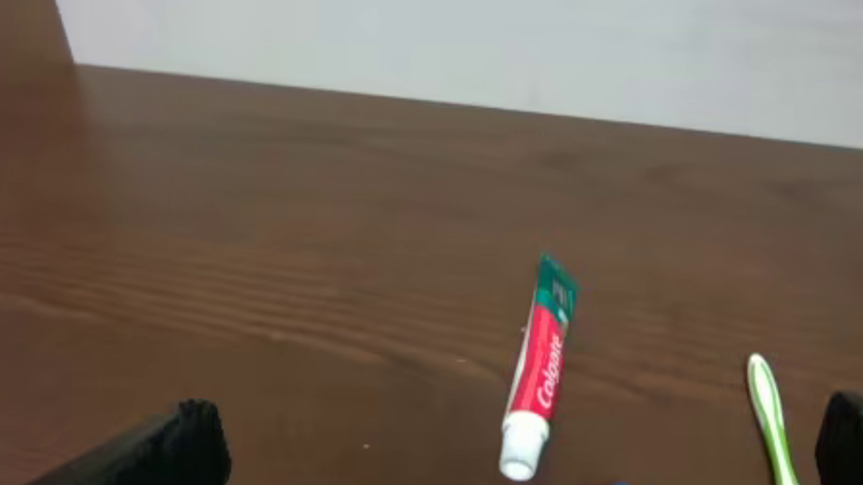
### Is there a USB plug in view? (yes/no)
no

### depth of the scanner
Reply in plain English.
This photo doesn't show any scanner.

### Locate the toothpaste and estimate the distance from the camera (cm).
<538, 370>, 30 centimetres

